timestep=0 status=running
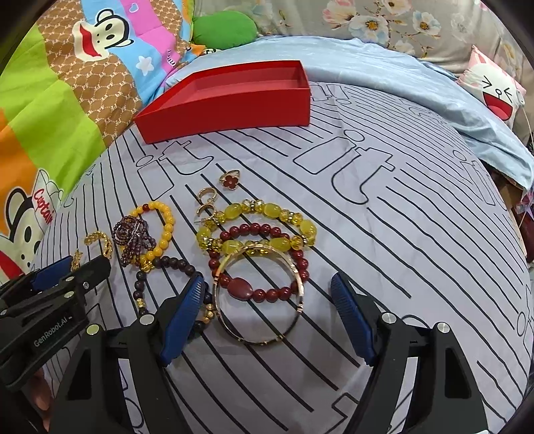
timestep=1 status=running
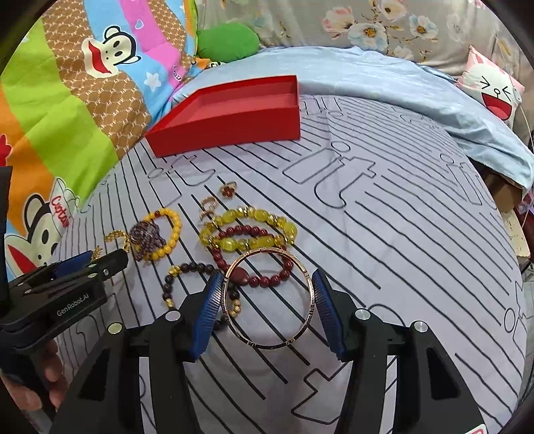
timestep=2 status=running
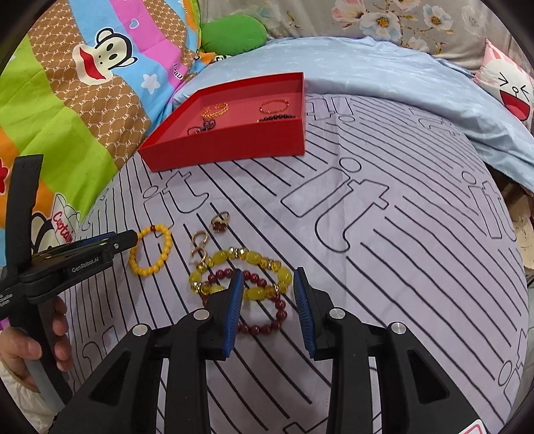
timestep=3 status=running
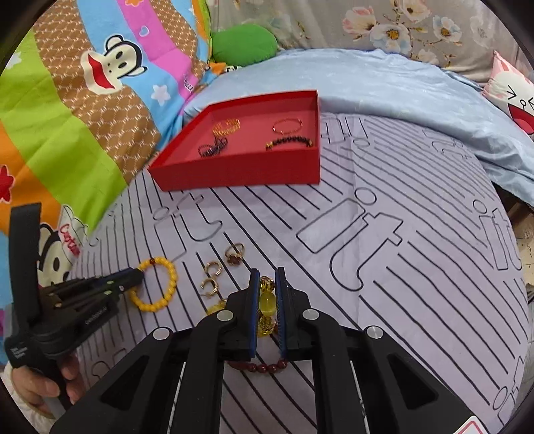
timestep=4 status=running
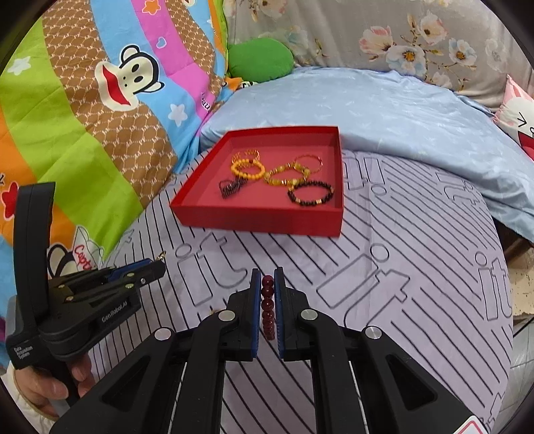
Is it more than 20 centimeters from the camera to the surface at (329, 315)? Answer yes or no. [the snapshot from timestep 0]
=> No.
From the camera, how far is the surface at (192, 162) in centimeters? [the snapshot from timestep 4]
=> Roughly 45.8 centimeters.
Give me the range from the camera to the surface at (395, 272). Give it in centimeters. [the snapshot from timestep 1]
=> Roughly 13.6 centimeters.
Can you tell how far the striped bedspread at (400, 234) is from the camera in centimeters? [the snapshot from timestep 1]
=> Roughly 15.5 centimeters.
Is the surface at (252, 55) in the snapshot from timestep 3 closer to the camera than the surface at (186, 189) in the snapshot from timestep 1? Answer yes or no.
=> No.
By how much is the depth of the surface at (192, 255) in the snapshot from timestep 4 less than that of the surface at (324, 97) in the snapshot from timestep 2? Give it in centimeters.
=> 5.5 centimeters.
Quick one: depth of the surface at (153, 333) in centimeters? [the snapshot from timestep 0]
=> Roughly 6.3 centimeters.
